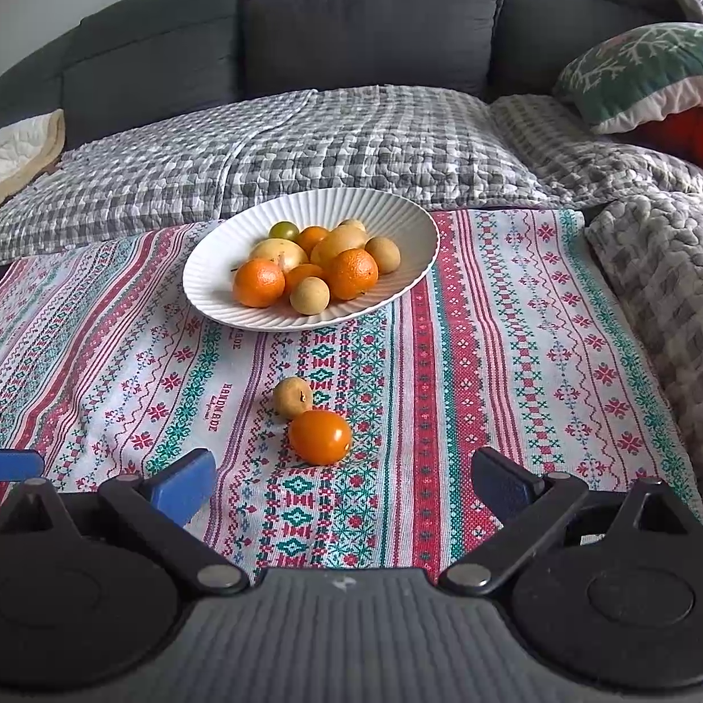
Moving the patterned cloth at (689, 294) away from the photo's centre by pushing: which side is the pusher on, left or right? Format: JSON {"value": "left"}
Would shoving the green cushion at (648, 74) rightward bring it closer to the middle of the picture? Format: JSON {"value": "no"}
